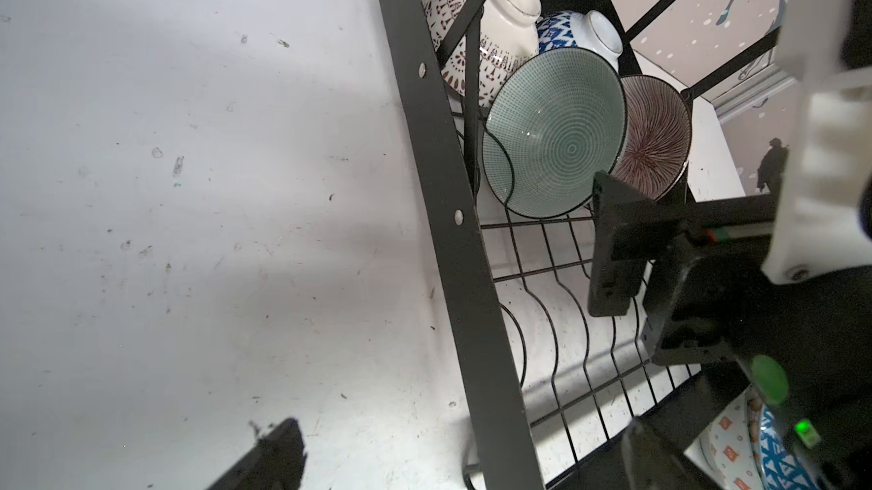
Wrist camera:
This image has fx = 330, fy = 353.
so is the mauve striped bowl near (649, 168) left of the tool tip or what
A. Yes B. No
B
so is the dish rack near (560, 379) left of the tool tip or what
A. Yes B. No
B
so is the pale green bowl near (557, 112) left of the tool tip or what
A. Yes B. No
B
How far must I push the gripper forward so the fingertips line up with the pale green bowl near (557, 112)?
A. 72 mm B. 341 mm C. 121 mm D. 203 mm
D
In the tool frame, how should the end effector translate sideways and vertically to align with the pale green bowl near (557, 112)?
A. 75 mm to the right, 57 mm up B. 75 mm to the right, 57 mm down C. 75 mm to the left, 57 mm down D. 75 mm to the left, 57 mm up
A
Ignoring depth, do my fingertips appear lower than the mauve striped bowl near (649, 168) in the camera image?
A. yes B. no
A
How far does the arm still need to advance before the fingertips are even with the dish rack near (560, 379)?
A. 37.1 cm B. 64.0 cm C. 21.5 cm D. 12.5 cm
D
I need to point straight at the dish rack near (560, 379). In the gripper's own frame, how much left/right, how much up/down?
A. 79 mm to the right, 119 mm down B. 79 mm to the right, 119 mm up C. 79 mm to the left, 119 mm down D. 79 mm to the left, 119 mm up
A
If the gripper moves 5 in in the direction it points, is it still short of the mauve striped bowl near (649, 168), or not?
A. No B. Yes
B
